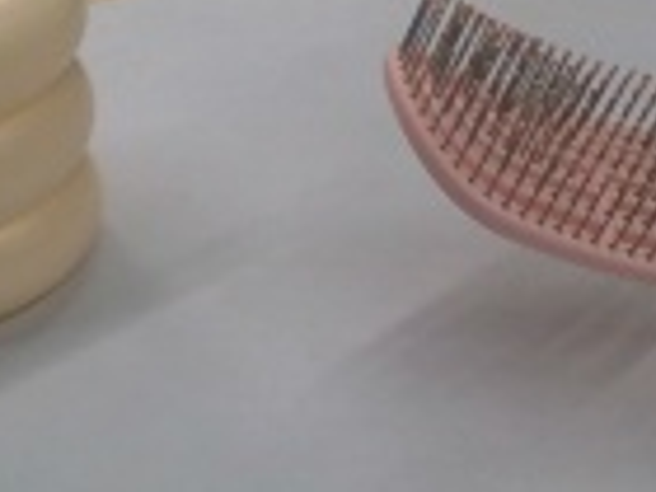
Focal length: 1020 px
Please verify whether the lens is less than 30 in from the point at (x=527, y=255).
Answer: Yes.
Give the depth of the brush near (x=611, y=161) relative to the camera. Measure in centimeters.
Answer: 27.6 cm.
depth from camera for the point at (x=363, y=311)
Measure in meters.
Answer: 0.315 m.
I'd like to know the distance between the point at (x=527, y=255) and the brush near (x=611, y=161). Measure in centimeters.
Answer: 7.2 cm.
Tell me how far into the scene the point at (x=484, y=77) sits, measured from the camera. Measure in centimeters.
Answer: 27.0 cm.
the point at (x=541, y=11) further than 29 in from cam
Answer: No.
